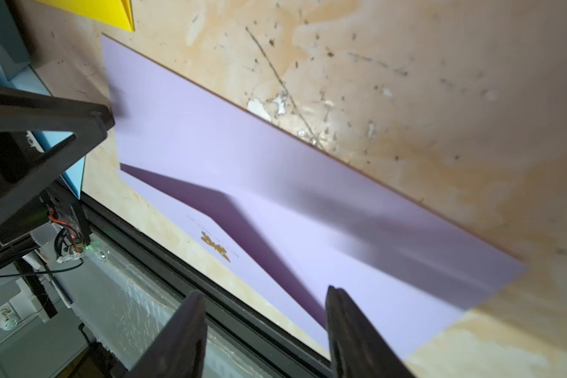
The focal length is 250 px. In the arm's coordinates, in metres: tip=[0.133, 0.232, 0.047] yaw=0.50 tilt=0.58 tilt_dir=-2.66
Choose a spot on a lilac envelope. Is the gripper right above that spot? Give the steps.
Lilac envelope: at (323, 228)
Going straight down, the gripper lands at: (309, 241)
Gap right in the image ≈ 0.006 m
Gap up in the image ≈ 0.011 m
Image right, in the arm's axes = (cos(yaw), sin(yaw)) = (cos(0.50), sin(0.50)) = (0.878, 0.479)
Image up, in the arm's axes = (-sin(yaw), cos(yaw)) = (-0.479, 0.878)
Move = gap right × image right + gap up × image up = 0.006 × (0.878, 0.479) + 0.011 × (-0.479, 0.878) = (0.000, 0.013) m
Goal = tip + move = (0.133, 0.232) + (0.000, 0.013) = (0.133, 0.245) m
Distance to move = √(0.000² + 0.013²) = 0.013 m
Lined up (within 0.02 m)? 0.013 < 0.02, so yes
